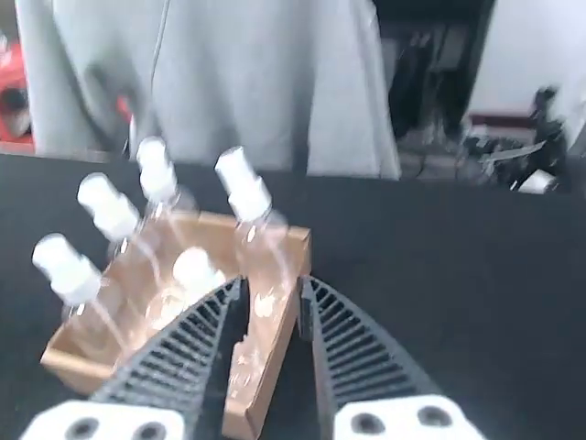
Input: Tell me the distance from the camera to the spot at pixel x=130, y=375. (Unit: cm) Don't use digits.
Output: Nine centimetres
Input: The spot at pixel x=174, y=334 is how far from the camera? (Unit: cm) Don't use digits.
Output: Ten centimetres
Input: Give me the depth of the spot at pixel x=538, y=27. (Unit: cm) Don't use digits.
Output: One hundred twelve centimetres
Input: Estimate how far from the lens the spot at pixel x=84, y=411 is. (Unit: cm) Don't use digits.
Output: Eight centimetres
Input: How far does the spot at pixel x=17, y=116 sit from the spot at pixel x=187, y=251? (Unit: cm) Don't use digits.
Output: One hundred thirty-one centimetres
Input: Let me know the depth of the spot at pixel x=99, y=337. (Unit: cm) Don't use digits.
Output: Twenty-nine centimetres
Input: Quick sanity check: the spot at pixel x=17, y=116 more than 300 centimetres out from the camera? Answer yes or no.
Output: No
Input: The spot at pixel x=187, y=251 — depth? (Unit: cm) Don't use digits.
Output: Thirty-six centimetres
